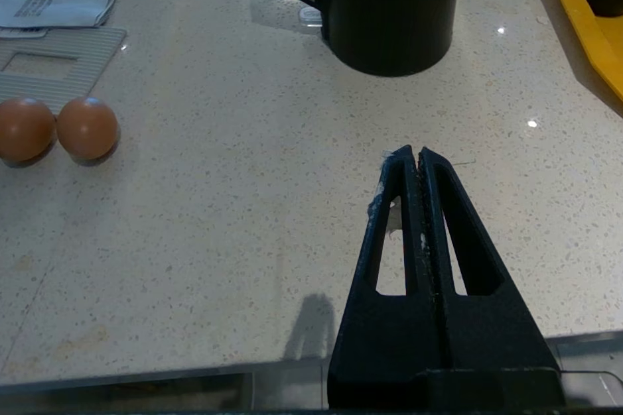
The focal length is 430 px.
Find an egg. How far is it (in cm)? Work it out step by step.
Position in the image: (20, 122)
Edges: (19, 97), (19, 162)
Apparent size = 162 - 97 = 65 px
Real size: about 5.6 cm
Depth = focal length * real size / apparent size = 430 * 5.6 / 65 = 37.0 cm
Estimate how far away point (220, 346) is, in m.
0.296
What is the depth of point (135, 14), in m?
0.477
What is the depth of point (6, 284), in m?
0.317
